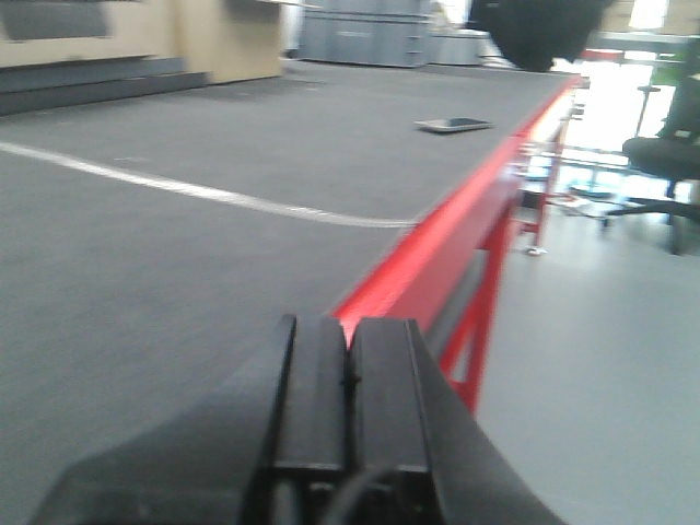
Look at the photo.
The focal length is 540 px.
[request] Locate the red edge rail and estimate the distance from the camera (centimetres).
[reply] (438, 268), 55.0cm
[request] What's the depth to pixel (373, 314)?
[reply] roughly 39.7cm
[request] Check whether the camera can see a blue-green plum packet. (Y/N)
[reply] N
